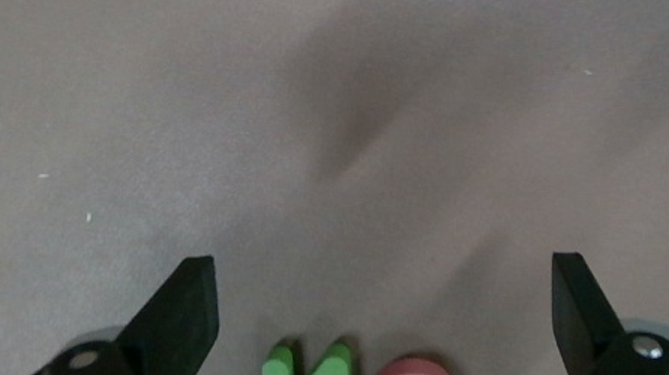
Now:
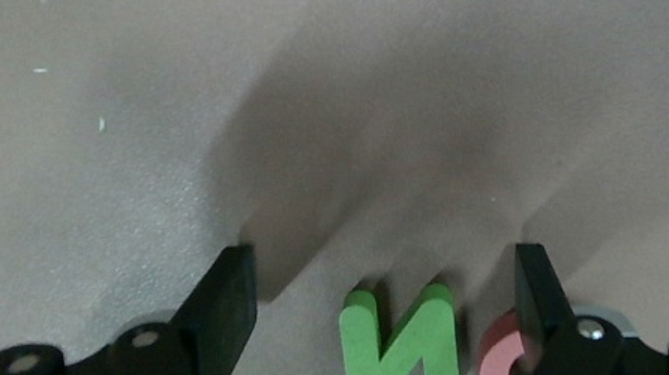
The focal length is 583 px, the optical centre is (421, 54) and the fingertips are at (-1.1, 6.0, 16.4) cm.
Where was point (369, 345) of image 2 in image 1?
out of view
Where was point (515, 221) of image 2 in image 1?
[399, 300]
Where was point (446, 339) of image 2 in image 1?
out of view
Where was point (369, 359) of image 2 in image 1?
out of view
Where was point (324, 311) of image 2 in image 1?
[253, 361]
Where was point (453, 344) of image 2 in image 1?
out of view
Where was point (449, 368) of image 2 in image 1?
out of view
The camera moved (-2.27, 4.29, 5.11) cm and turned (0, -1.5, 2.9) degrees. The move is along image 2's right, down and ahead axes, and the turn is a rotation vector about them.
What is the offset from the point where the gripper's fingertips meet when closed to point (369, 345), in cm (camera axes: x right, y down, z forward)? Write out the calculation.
Same point in image 1: out of view, so can't triangulate
Depth by eye ≈ 15.1 cm
Right of the camera = (x − centre x) × depth ÷ focal length = (369 − 421) × 15.1 ÷ 583 = -1.3 cm
Down from the camera = (y − centre y) × depth ÷ focal length = (345 − 54) × 15.1 ÷ 583 = 7.5 cm
From the fingertips = (right, down, depth) − fingertips = (-1.3, 7.5, 15.1) − (-1.1, 6.0, 16.4) = (-0.2, 1.5, -1.3) cm
Between the fingers? maybe
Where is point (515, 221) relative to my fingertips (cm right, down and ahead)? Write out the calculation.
Same point in image 1: (399, 300)
Lens distortion: small
Corrected for the turn = (399, 300) rotated by (0, 1.5, -2.9) degrees = (427, 300)
Parallax in x = 427 − 515 = -88 px
Pixels from centre = 427 − 421 = 6 px
Depth = (focal length × move right − pixels from centre × move ahead) ÷ parallax = (583 × (-2.27) − 6 × 5.11) ÷ (-88) = (-1323.41 − 30.66) ÷ (-88) = -1354.07 ÷ (-88) = 15.4 cm
Right of the camera = (x − centre x) × depth ÷ focal length = (515 − 421) × 15.4 ÷ 583 = 2.5 cm
Down from the camera = (y − centre y) × depth ÷ focal length = (221 − 54) × 15.4 ÷ 583 = 4.4 cm
From the fingertips = (right, down, depth) − fingertips = (2.5, 4.4, 15.4) − (-1.1, 6.0, 16.4) = (3.6, -1.6, -1.0) cm
Between the fingers? maybe
